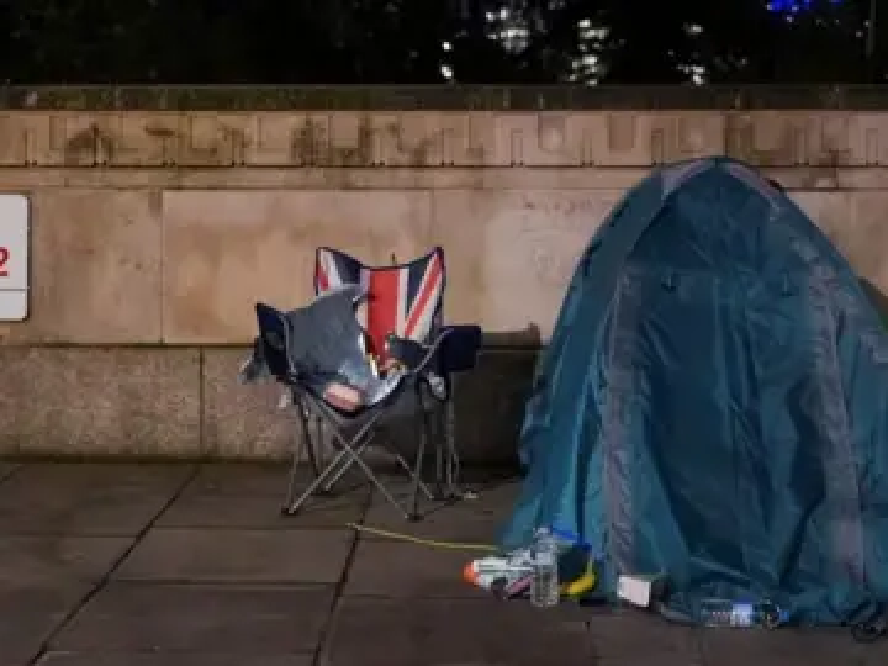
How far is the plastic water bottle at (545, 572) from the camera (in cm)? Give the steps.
Edges: (544, 527), (543, 608)
Physical span ~ 29.5 cm
Apparent span = sqrt((544 - 543)**2 + (608 - 527)**2) = 81 px
Focal length ~ 1710 px
Distance from the camera = focal length * physical span / apparent span = 1710 * 29.5 / 81 = 622.8 cm
